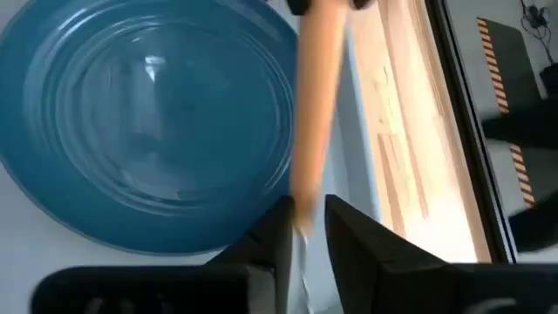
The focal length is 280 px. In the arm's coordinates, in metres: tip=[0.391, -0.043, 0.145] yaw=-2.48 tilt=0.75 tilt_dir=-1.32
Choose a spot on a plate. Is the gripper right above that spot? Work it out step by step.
Plate: pixel (149, 122)
Spot straight below the gripper: (239, 228)
Gap right in the image: about -0.079 m
Gap up in the image: about 0.081 m
Image right, in the arm's axes = (cos(yaw), sin(yaw)) = (cos(-2.48), sin(-2.48)) = (-0.789, -0.614)
Image up, in the arm's axes = (-sin(yaw), cos(yaw)) = (0.614, -0.789)
Move = gap right * image right + gap up * image up = -0.079 * (-0.789, -0.614) + 0.081 * (0.614, -0.789) = (0.112, -0.015) m
New position = tip + move = (0.391, -0.043) + (0.112, -0.015) = (0.503, -0.058) m
Distance to move = sqrt(0.112^2 + (-0.015)^2) = 0.113 m
Lined up (within 0.02 m)? 0.113 >= 0.02, so no
